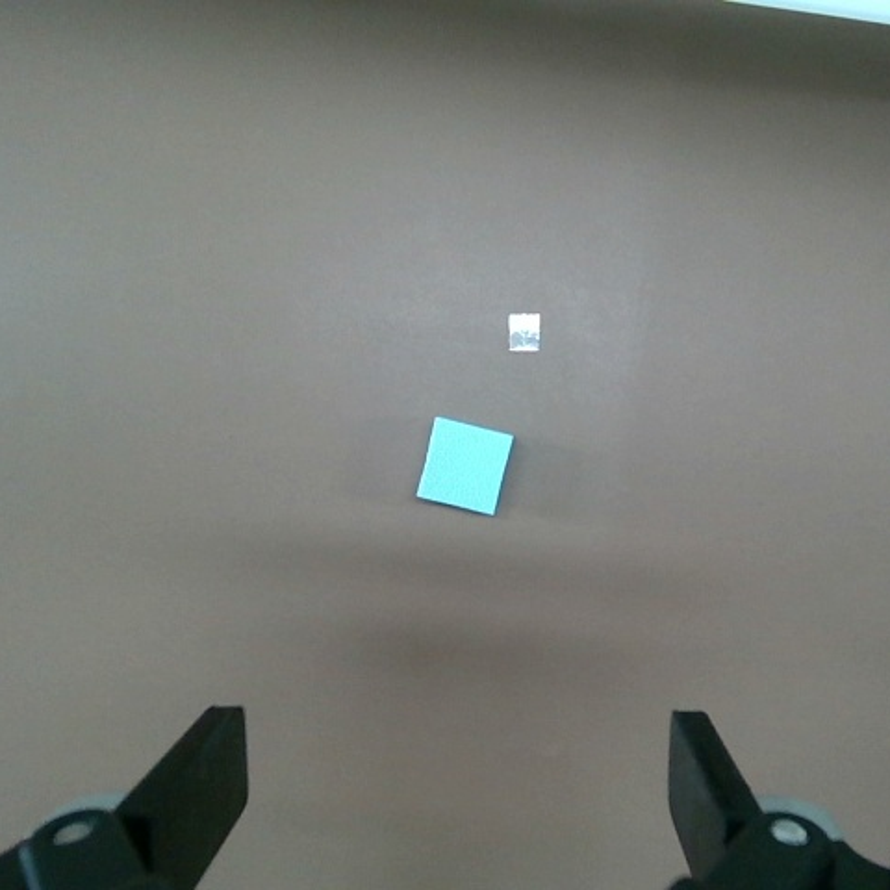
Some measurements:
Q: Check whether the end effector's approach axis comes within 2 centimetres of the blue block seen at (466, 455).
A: no
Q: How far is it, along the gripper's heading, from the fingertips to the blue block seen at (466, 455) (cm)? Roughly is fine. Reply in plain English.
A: Moving straight along its axis, the tool tip reaches the level of the blue block seen at (466, 455) after 37 centimetres.
